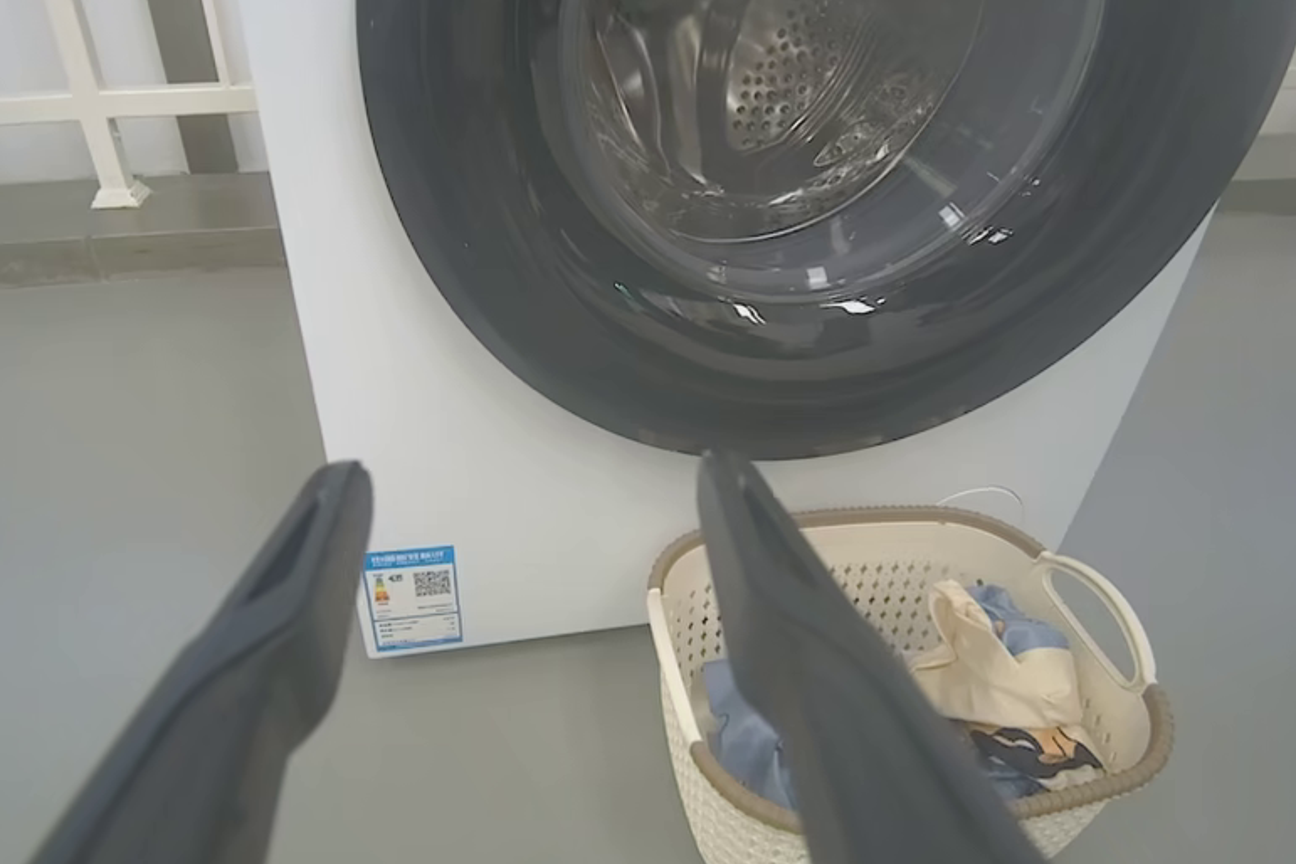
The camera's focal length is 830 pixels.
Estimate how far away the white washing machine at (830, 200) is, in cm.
45.1
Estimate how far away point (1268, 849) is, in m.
0.512
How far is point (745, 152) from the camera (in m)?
0.500
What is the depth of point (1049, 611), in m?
0.546
